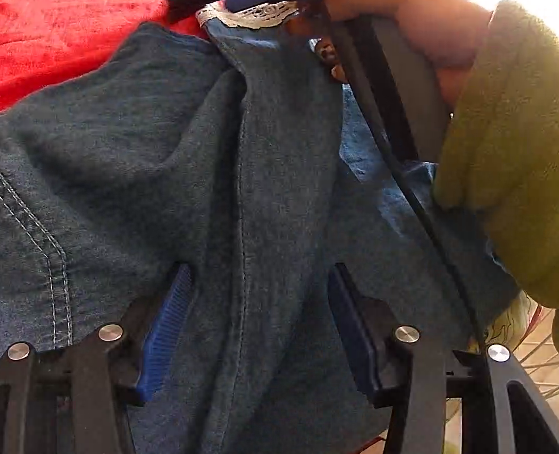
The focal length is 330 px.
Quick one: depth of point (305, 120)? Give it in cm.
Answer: 15.7cm
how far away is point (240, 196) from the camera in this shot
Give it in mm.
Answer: 126mm
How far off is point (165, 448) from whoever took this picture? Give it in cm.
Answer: 8.6cm
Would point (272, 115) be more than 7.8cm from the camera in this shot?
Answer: yes
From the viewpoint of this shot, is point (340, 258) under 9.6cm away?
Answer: no
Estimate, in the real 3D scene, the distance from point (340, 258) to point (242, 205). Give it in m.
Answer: 0.049m
